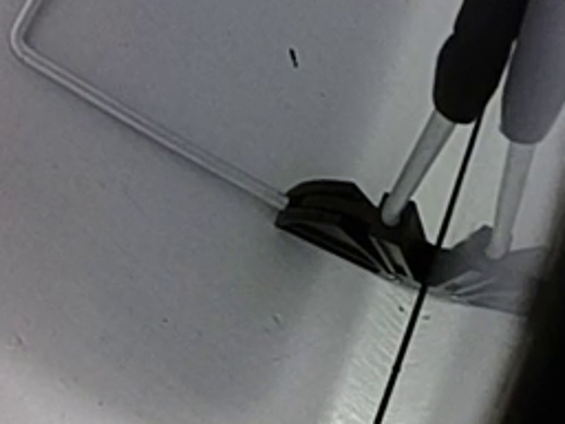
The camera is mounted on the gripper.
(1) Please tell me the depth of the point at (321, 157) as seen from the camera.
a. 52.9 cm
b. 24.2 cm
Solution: b. 24.2 cm
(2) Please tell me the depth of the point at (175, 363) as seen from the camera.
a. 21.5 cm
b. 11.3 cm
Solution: a. 21.5 cm
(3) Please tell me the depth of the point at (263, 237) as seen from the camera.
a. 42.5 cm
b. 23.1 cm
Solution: b. 23.1 cm
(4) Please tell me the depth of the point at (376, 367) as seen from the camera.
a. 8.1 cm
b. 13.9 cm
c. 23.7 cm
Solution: c. 23.7 cm
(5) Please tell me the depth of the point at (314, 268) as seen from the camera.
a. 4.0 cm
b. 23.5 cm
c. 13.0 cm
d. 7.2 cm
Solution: b. 23.5 cm
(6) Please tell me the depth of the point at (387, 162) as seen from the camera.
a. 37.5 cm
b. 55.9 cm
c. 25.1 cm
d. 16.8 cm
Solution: c. 25.1 cm
